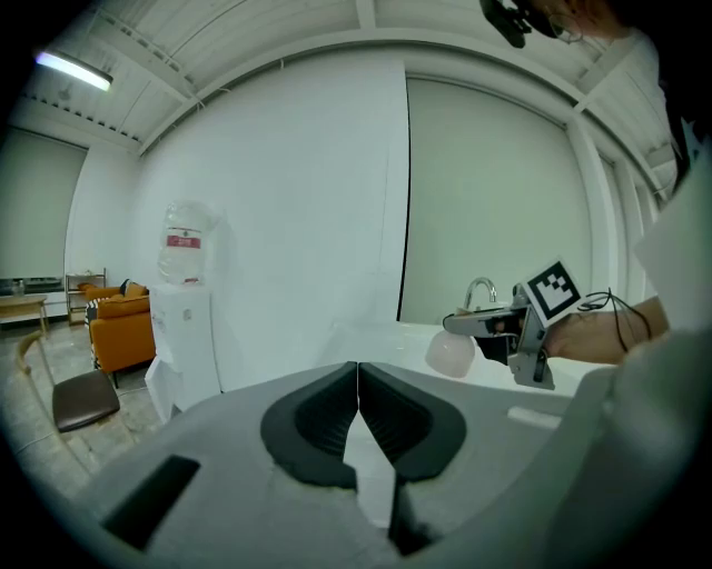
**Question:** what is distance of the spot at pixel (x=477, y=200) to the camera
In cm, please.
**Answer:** 73.1 cm

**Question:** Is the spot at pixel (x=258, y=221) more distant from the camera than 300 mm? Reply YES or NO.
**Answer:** YES

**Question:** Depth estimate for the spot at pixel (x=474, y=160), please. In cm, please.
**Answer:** 72.2 cm

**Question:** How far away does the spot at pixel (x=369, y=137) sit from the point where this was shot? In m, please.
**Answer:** 0.674 m

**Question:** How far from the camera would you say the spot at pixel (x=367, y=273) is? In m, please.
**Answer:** 0.686 m

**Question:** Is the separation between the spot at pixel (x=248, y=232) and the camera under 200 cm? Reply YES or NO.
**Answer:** YES

